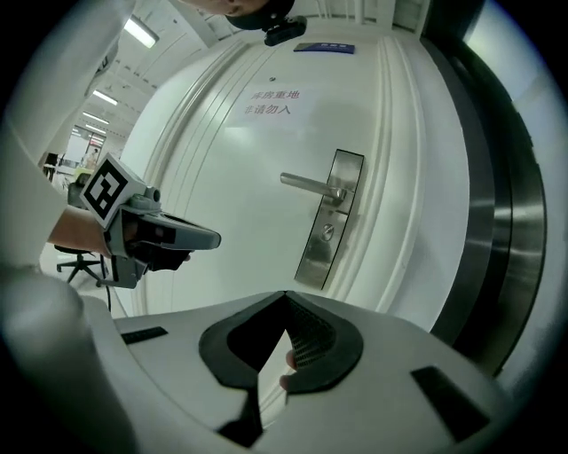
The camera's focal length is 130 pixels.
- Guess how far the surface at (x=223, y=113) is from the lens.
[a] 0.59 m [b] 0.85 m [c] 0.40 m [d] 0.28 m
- c
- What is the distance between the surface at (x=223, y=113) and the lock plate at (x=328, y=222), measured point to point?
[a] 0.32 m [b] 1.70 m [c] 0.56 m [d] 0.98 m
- c
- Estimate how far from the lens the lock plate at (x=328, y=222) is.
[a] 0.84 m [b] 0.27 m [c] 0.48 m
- b
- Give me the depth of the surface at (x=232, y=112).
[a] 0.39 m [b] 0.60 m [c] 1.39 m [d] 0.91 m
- a
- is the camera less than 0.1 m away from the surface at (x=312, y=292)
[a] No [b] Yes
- a
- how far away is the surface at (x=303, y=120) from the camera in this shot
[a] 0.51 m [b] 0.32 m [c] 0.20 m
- b
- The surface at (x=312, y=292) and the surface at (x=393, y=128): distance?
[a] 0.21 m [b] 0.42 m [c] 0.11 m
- b
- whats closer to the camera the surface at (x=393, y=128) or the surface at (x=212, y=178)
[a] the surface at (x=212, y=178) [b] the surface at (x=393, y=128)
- b
